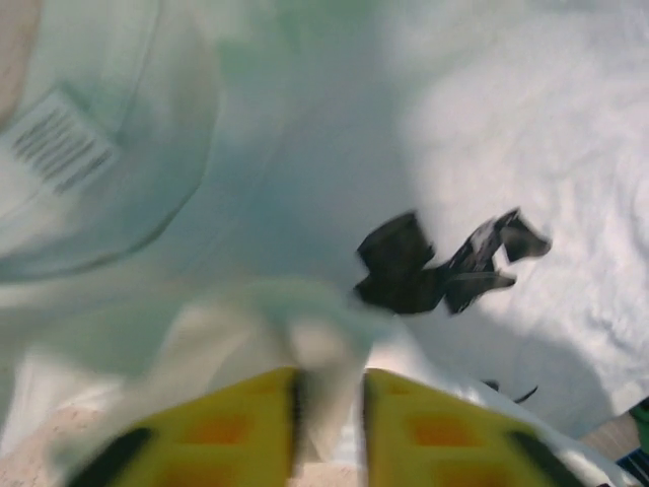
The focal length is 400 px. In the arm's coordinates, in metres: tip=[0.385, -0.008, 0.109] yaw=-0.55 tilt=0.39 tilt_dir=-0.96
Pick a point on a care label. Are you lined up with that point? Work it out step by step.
Care label: pixel (55, 142)
Going straight down, the gripper lands at: (250, 197)
Gap right in the picture ≈ -0.063 m
Gap up in the picture ≈ 0.033 m
Picture right, in the arm's axes = (cos(yaw), sin(yaw)) = (cos(-0.55), sin(-0.55)) = (0.853, -0.523)
Picture up, in the arm's axes = (-sin(yaw), cos(yaw)) = (0.523, 0.853)
Move = gap right × picture right + gap up × picture up = -0.063 × (0.853, -0.523) + 0.033 × (0.523, 0.853) = (-0.036, 0.061) m
Target = tip + move = (0.385, -0.008) + (-0.036, 0.061) = (0.349, 0.053) m
Distance to move = √((-0.036)² + 0.061²) = 0.071 m
Lined up (within 0.02 m)? 0.071 ≥ 0.02, so no
